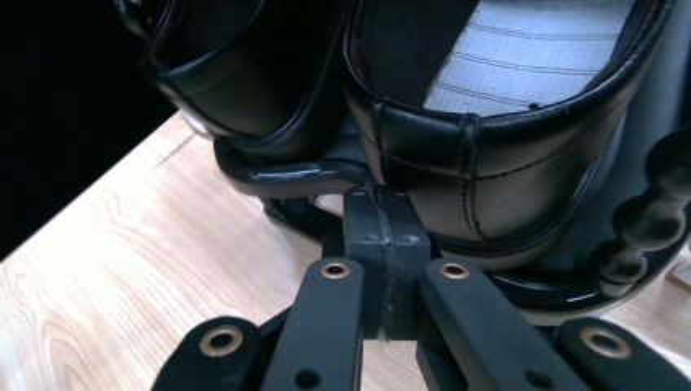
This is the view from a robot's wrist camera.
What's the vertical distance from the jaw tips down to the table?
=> 16.8cm
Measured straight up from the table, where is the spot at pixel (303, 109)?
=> 14.2cm
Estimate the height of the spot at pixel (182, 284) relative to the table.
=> 0.0cm
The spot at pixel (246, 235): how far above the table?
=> 0.0cm
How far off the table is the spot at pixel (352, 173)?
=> 11.0cm
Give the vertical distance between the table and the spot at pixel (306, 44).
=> 16.9cm
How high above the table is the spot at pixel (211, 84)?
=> 18.2cm
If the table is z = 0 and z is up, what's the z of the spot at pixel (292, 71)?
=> 16.3cm
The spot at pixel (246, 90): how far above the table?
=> 17.0cm
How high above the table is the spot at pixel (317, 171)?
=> 10.9cm
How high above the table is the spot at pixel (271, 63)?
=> 17.5cm
